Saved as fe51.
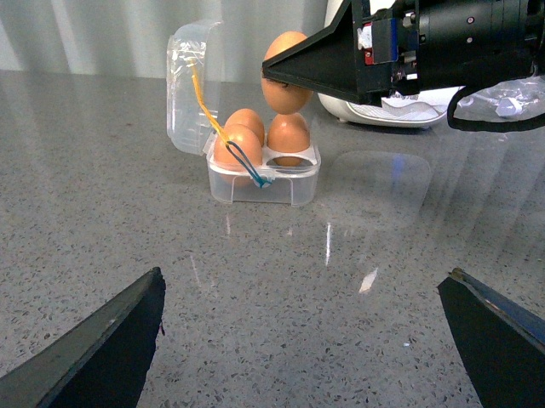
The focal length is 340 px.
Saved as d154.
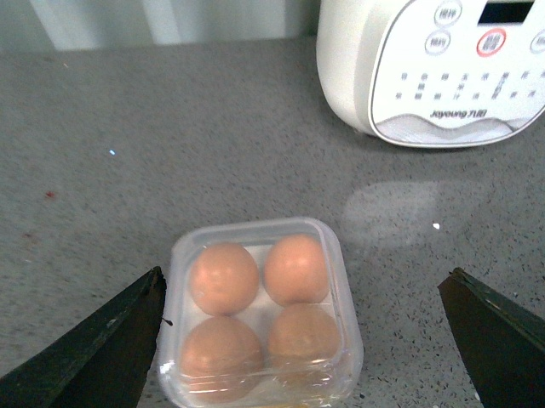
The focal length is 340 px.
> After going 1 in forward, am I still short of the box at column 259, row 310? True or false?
True
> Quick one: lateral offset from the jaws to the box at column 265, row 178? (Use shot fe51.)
Left by 0.6 in
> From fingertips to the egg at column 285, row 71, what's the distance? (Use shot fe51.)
~7.1 in
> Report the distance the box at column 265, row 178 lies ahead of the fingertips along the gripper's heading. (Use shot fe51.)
~7.0 in
